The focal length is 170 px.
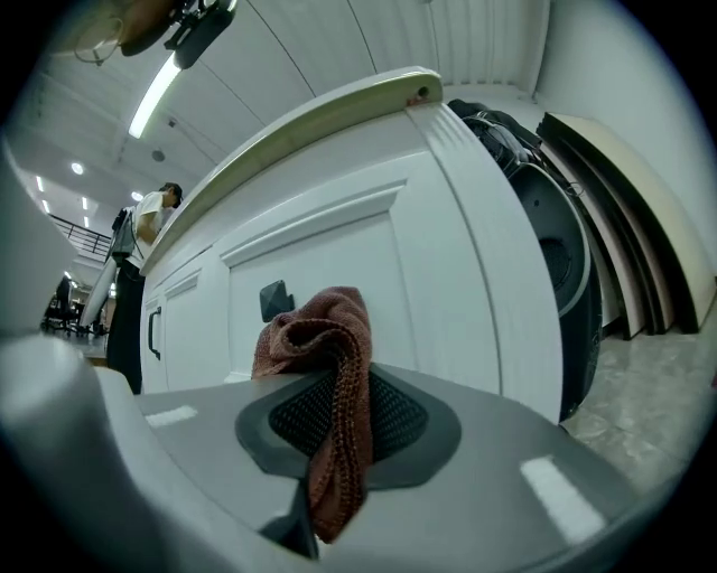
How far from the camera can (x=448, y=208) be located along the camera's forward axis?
11.1cm

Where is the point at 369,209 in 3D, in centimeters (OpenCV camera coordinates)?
(0.9, -5.9, 13.2)

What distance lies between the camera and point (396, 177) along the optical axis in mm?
126

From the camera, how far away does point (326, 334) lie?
97mm

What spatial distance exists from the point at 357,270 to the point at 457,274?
0.07 m

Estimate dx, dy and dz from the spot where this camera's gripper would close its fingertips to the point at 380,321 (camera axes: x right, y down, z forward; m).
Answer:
(0.022, -0.025, 0.009)

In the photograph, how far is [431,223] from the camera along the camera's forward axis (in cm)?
11.3

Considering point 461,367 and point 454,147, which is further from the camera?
point 454,147

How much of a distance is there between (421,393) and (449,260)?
0.08 m

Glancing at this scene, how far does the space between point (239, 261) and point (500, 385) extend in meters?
0.27

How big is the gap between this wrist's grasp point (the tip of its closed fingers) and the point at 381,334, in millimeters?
29

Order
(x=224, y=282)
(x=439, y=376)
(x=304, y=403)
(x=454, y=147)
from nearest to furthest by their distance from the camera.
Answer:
(x=304, y=403), (x=439, y=376), (x=454, y=147), (x=224, y=282)

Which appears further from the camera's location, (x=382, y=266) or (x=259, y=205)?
(x=259, y=205)

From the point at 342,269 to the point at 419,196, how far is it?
0.08 m

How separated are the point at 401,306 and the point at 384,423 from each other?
2.89 inches

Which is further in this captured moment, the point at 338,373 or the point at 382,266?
the point at 382,266

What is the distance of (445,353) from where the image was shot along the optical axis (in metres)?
0.10

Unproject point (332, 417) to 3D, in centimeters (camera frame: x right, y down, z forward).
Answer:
(-1.7, 8.7, 8.9)

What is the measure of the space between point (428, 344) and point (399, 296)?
3.7 cm

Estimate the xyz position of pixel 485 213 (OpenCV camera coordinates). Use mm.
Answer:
(93, -50, 101)

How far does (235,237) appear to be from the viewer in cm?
18.2

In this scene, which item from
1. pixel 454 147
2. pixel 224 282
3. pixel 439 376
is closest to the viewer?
pixel 439 376

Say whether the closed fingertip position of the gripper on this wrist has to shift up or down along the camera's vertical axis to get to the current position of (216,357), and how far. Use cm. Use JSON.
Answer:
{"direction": "down", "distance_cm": 3.9}

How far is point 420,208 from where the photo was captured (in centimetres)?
11.8

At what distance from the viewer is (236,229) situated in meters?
0.18

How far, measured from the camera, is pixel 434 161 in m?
0.12

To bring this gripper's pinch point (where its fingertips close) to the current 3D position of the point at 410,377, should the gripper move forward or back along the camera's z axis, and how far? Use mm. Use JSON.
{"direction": "back", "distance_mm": 24}
